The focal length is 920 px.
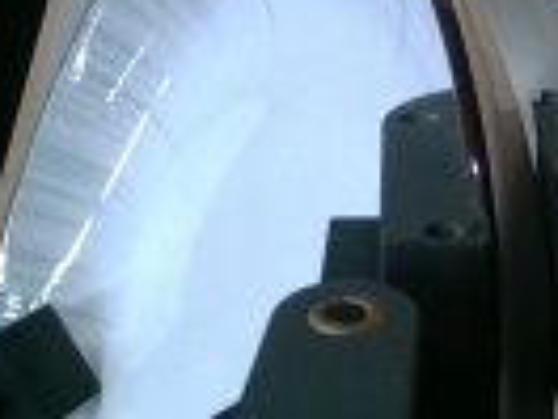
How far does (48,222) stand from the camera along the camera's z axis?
0.233 meters

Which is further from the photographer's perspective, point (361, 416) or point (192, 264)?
point (192, 264)

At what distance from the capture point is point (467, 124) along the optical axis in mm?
87

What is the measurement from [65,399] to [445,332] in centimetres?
15.3

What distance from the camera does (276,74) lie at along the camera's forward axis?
7.43 inches

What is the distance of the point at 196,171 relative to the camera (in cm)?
21.0

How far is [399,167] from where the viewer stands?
86mm

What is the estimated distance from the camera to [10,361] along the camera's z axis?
20.7cm

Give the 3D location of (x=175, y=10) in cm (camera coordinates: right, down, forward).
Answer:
(-2.2, -4.3, 20.3)

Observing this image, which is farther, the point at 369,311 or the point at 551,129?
the point at 551,129

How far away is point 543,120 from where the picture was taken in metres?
0.096

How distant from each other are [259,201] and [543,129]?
0.104 m

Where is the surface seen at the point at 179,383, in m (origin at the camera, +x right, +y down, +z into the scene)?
(-0.020, 0.036, 0.203)

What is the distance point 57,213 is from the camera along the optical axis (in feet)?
0.758

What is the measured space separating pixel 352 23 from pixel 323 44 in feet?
0.033

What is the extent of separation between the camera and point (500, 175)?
0.085 metres

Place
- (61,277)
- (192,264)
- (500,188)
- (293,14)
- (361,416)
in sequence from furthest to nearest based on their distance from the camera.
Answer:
1. (61,277)
2. (192,264)
3. (293,14)
4. (500,188)
5. (361,416)

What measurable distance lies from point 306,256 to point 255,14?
51 millimetres

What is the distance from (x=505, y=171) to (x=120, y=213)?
0.149 m

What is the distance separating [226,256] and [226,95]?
0.034 metres

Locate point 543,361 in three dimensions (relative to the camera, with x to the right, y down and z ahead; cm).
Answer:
(2.4, 1.4, 8.2)

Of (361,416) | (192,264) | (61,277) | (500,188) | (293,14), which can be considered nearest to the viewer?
(361,416)

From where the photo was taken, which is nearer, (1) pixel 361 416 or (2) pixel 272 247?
(1) pixel 361 416
